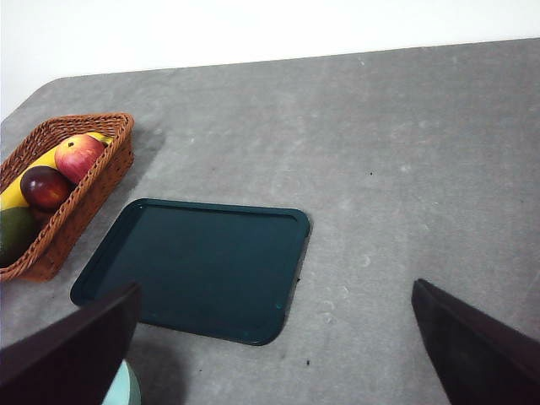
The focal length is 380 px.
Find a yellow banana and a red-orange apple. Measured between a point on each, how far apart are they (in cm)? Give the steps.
Yellow banana: pixel (12, 198), depth ≈ 52.5 cm
Red-orange apple: pixel (78, 152), depth ≈ 51.8 cm
Offset across the image ≈ 11.3 cm
Depth offset = 52.5 - 51.8 = 0.7 cm
Straight-line distance = √(offset across the image² + depth offset²) = √(11.3² + 0.7²) = 11.3 cm
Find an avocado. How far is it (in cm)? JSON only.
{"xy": [19, 229], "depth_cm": 48.4}
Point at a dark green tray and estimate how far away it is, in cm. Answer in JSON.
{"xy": [214, 266], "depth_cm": 43.2}
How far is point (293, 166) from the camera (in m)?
0.51
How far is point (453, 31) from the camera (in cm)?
59.6
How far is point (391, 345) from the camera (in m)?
0.34
